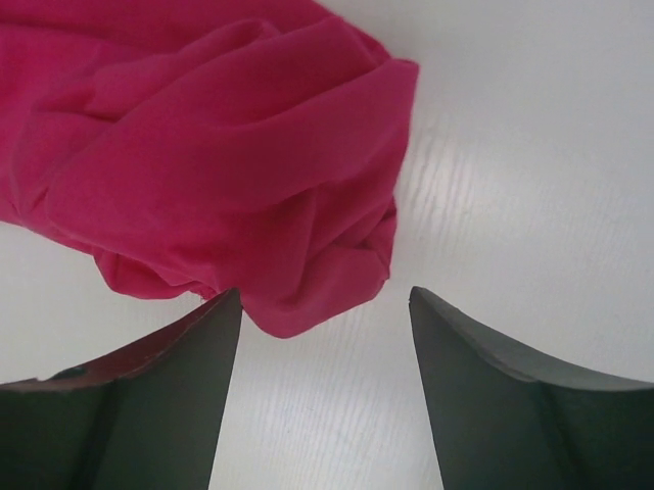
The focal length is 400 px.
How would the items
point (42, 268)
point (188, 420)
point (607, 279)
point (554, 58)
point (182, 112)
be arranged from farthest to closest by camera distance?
point (42, 268) → point (607, 279) → point (554, 58) → point (182, 112) → point (188, 420)

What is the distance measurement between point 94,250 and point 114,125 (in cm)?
9.2

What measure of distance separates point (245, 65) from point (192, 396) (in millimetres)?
131

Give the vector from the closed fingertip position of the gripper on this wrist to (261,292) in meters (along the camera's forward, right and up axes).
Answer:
(0.032, -0.029, -0.002)

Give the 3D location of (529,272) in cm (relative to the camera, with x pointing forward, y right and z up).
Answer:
(24.6, 12.5, -1.3)

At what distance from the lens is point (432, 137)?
0.23m

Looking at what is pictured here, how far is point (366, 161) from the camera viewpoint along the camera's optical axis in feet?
0.65

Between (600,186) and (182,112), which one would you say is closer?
(182,112)

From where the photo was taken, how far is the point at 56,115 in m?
0.17

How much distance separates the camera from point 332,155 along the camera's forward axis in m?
0.17

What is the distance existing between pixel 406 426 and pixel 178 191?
0.22 meters

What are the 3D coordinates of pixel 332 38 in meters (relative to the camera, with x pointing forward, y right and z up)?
(0.176, 0.002, 0.094)

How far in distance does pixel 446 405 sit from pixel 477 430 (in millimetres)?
22

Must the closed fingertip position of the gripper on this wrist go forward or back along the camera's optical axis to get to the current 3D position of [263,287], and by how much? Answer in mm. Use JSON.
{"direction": "forward", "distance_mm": 33}

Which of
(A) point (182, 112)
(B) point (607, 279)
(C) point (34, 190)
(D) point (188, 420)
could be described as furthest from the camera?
(B) point (607, 279)

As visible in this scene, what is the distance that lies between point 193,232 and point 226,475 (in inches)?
8.72

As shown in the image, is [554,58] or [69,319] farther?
[69,319]

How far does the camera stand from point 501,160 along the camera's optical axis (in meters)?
0.23

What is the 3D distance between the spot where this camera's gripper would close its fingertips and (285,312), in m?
0.04

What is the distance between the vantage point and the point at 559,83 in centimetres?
21.5

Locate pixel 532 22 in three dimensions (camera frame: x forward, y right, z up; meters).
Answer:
(0.208, 0.108, 0.120)

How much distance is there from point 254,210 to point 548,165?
16.9 cm

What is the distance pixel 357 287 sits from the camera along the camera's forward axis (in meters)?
0.21

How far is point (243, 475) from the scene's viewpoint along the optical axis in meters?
0.30

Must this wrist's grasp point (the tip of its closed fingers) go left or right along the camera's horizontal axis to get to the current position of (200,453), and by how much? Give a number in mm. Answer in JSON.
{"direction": "left", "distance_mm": 32}

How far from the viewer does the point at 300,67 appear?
17.2cm

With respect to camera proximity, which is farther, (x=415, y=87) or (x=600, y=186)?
(x=600, y=186)
